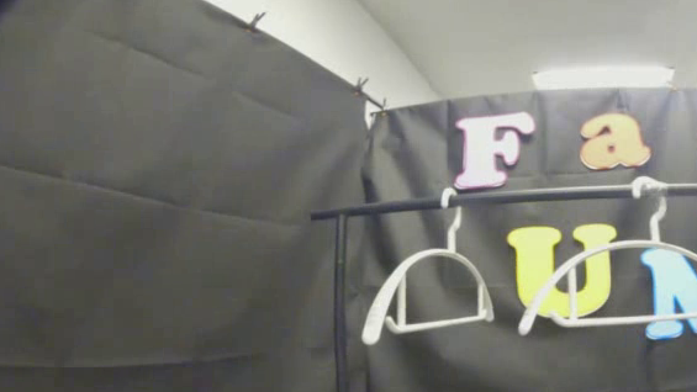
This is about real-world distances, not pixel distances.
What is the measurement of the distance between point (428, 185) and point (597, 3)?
2.057 metres

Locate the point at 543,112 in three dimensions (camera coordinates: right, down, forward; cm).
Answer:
(65.9, -36.1, 125.3)

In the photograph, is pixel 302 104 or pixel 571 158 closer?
pixel 571 158

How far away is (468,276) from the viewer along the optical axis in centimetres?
113.0

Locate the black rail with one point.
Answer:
(612, 194)

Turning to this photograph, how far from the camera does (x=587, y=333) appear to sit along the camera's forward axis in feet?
2.777

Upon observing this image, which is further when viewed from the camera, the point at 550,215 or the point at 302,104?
the point at 302,104

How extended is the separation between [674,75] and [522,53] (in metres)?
1.267

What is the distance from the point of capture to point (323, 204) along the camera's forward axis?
1345 millimetres

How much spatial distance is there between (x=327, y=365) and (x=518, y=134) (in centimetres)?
108.3

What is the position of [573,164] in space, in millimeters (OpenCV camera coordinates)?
(696, -136, 1104)

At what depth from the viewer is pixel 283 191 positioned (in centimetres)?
121.1

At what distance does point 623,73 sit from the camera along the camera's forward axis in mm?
2442

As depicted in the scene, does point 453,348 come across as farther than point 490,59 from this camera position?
No

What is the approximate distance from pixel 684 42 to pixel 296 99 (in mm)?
2650

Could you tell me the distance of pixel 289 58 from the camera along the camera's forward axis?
1338 mm

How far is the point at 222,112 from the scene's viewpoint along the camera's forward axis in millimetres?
1080

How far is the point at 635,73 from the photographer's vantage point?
237.5 cm
